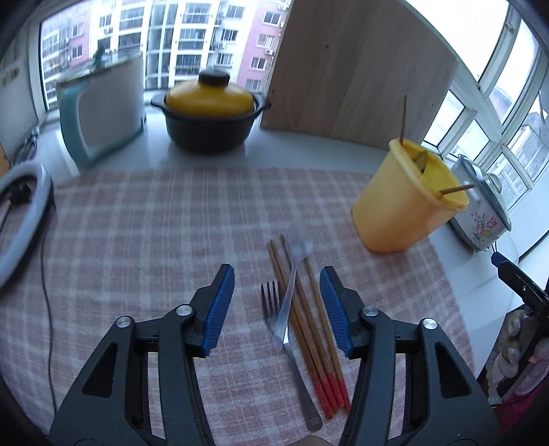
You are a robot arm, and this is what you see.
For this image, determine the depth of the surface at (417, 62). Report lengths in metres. around 0.334 meters
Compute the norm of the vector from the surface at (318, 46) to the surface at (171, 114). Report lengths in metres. around 0.293 meters
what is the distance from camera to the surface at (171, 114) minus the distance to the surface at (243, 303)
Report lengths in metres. around 0.044 meters
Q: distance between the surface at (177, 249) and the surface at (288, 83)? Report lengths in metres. around 0.350 meters
